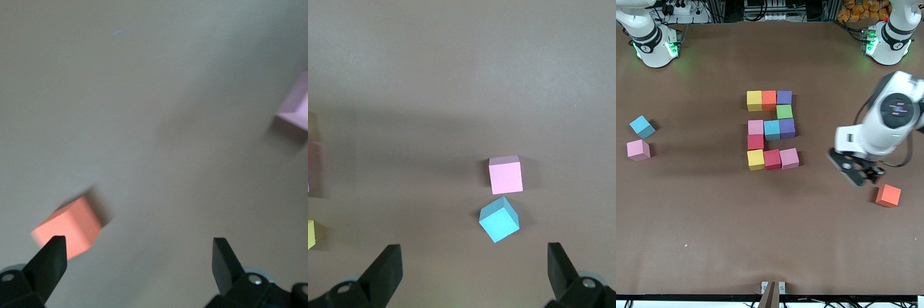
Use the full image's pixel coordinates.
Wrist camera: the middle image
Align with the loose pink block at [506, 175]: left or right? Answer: right
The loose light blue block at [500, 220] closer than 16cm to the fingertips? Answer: nope
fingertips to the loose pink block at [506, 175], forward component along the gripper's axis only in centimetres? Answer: 31.1cm
